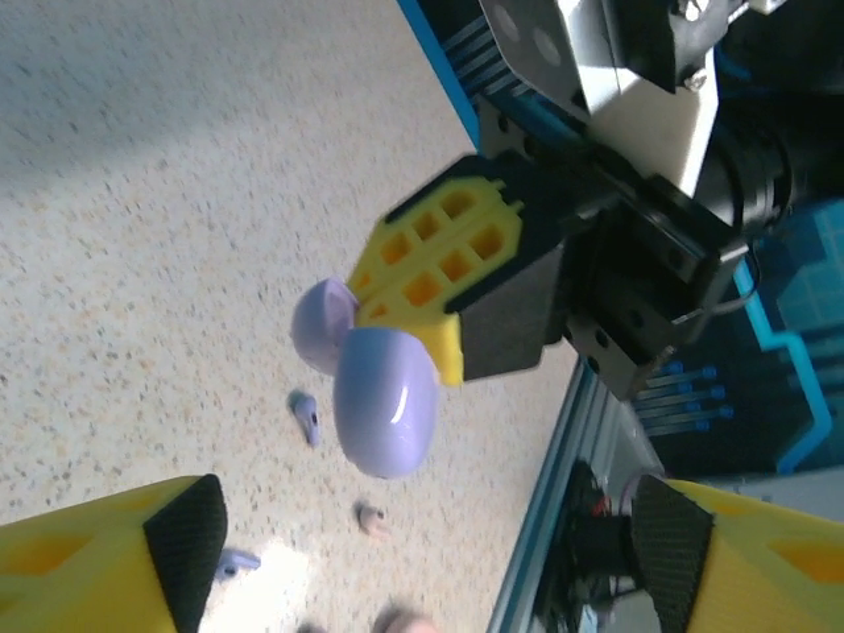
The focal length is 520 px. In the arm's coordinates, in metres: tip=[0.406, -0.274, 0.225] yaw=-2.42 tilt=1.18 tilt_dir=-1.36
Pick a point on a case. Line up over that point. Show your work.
Case: at (385, 402)
Where the gripper would land: (54, 538)
Offset right in the picture: about 0.005 m
Offset up in the picture: about 0.024 m
Picture right, in the arm's axes = (cos(yaw), sin(yaw)) = (cos(-2.42), sin(-2.42)) = (-0.751, -0.661)
Picture up, in the arm's axes = (-sin(yaw), cos(yaw)) = (0.661, -0.751)
Move = offset right * picture right + offset up * picture up = 0.005 * (-0.751, -0.661) + 0.024 * (0.661, -0.751) = (0.012, -0.021) m
Goal = tip + move = (0.406, -0.274) + (0.012, -0.021) = (0.418, -0.295) m
Length of the move = sqrt(0.012^2 + (-0.021)^2) = 0.024 m
Already lined up (within 0.02 m)? 0.024 >= 0.02, so no
